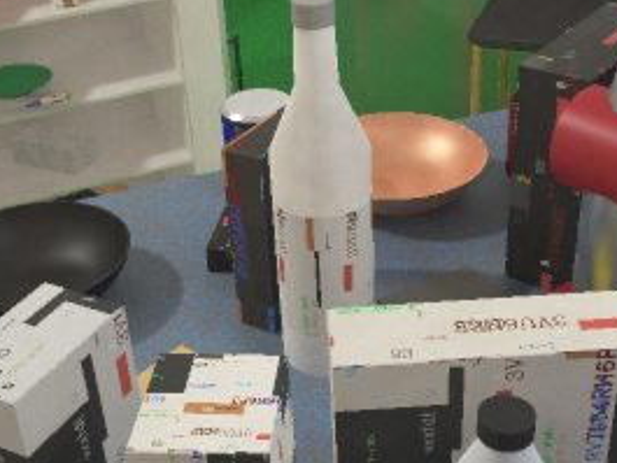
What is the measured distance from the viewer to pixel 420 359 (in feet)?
1.945

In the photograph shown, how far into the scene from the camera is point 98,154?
100.42 inches

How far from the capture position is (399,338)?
61.0 centimetres

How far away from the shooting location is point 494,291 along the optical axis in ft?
2.998

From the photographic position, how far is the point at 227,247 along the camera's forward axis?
953mm

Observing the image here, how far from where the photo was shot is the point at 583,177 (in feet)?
2.456

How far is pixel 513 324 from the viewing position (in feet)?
2.023

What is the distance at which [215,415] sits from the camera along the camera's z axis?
0.511 meters

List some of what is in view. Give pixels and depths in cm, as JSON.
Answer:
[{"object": "bowl", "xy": [420, 161], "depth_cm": 111.4}]
